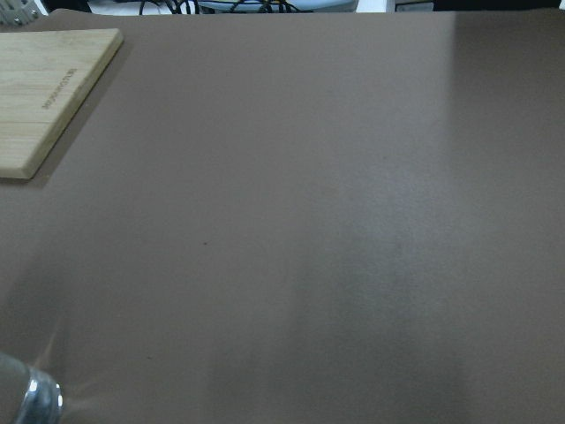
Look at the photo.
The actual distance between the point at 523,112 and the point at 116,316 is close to 393 millimetres.
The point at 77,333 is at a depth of 306 millimetres.
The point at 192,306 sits 307 millimetres from the camera.
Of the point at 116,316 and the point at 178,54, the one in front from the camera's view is the point at 116,316.
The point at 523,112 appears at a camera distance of 375 millimetres.
